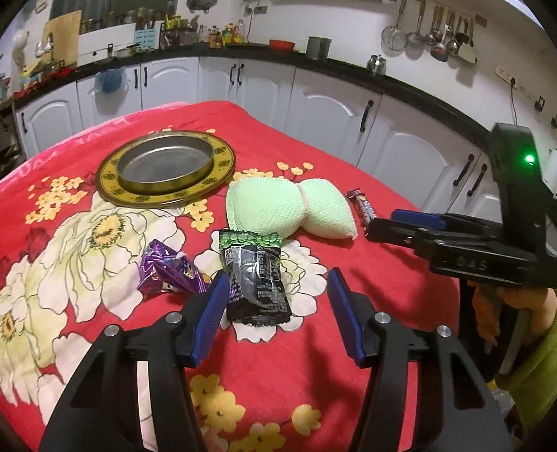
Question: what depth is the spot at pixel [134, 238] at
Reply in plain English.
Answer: It's roughly 6.7 in from the lens.

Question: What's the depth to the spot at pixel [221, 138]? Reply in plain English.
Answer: 12.7 in.

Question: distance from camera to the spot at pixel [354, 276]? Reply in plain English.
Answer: That's 7.9 in.

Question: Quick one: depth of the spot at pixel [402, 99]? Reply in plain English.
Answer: 21.7 in, roughly.

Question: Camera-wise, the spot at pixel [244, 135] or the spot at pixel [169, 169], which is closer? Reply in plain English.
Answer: The spot at pixel [169, 169], it seems.

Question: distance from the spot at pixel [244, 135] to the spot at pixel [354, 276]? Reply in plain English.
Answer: Straight line: 11.4 in.

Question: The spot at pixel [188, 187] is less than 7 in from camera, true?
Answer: no

